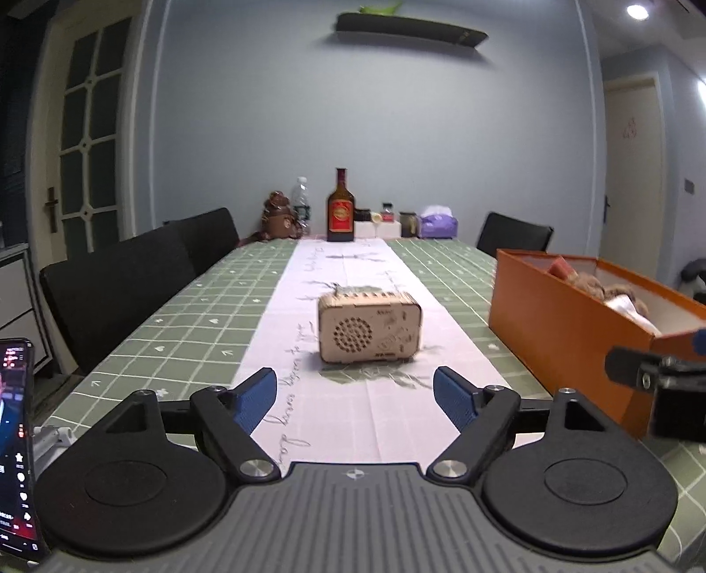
1. Depth of the spot at [411, 243] from the viewer? Reply in plain English.
The depth is 111.1 cm.
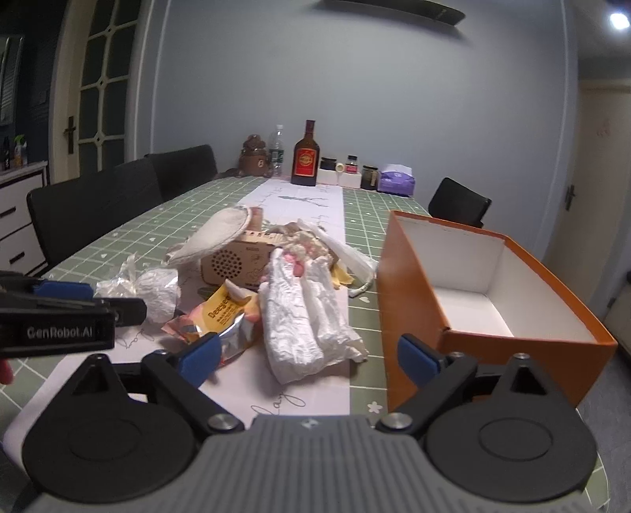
2. Depth of the spot at [185, 280] from the viewer? Reply in plain English.
The depth is 40.1 cm.
